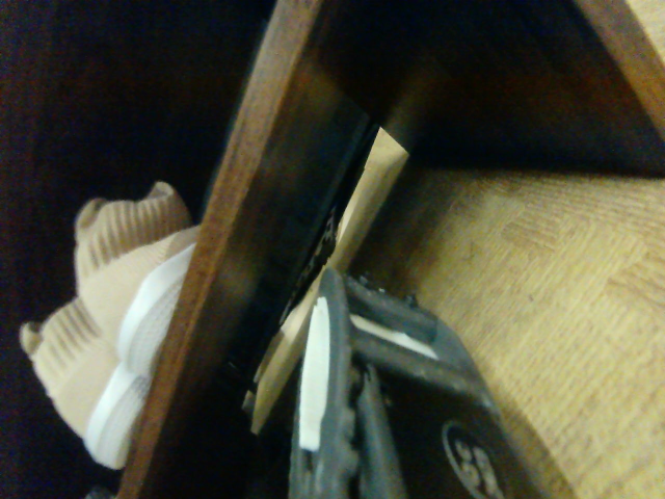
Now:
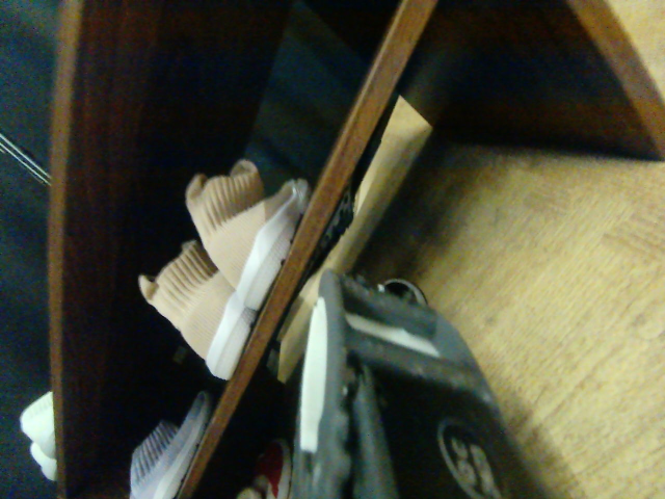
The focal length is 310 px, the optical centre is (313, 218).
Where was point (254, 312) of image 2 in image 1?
[147, 381]
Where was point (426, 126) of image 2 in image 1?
[403, 152]
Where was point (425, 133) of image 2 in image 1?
[402, 160]
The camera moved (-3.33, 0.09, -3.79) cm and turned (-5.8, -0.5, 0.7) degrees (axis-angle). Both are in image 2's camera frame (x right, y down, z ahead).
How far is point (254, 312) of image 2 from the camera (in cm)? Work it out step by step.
Same point in image 1: (147, 381)
Lens distortion: small
With the camera's turn undone = (147, 381) rotated by (5.8, 0.5, -0.7) degrees = (160, 344)
Shift in x = 160 - 254 = -94 px
Pixels from centre = 160 - 313 = -153 px
Depth = (focal length × move right - pixels from centre × move ahead) / shift = (310 × (-3.33) - (-153) × (-3.79)) / (-94) = (-1032.3 - 579.87) / (-94) = -1612.17 / (-94) = 17.2 cm
